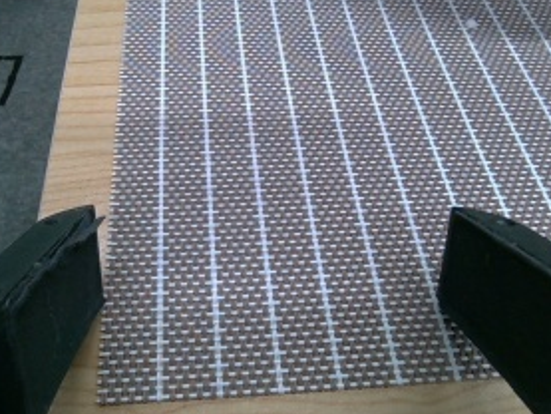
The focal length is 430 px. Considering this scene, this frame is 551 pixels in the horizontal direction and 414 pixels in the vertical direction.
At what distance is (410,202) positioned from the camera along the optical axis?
11.8 cm

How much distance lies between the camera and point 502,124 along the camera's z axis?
13.4cm

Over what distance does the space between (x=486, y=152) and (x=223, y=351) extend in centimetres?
9.2

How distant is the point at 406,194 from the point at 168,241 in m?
0.06

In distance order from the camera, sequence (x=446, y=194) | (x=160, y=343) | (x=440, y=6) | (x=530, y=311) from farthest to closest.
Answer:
(x=440, y=6)
(x=446, y=194)
(x=160, y=343)
(x=530, y=311)

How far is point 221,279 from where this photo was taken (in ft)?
0.34

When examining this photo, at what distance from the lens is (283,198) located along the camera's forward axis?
115 mm

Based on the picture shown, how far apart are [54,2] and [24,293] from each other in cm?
132.0

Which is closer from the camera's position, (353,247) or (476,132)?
(353,247)

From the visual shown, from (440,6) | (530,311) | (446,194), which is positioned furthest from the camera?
(440,6)

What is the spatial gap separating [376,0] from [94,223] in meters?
0.13

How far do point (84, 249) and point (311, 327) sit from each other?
0.05 metres

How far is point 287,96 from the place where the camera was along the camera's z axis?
0.13 m

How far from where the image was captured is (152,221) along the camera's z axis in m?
0.11

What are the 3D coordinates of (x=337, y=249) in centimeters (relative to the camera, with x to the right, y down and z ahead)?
(1.5, 1.1, 10.9)

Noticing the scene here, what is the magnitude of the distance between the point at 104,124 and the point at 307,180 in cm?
6.1

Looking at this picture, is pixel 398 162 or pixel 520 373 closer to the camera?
pixel 520 373

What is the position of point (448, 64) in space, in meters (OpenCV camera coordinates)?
(0.055, -0.046, 0.145)

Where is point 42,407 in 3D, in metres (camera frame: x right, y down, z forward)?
(-0.036, 0.031, 0.064)

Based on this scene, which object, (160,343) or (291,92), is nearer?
(160,343)

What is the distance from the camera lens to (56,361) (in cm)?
6.8

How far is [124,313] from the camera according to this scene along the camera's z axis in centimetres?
9.7

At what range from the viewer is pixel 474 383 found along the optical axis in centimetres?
9.7
